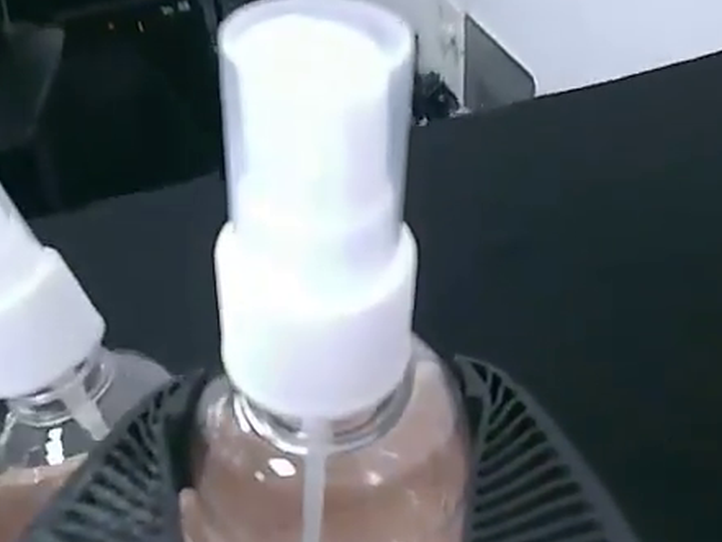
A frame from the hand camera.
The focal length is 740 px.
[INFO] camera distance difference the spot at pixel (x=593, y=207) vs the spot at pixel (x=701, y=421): 0.076 m
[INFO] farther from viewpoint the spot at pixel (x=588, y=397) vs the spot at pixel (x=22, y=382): the spot at pixel (x=588, y=397)
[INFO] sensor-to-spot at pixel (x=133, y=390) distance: 0.158 m
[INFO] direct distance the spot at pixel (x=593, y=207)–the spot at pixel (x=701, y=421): 0.106 m
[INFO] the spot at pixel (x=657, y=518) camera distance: 0.212 m
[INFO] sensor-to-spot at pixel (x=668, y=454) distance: 0.225 m
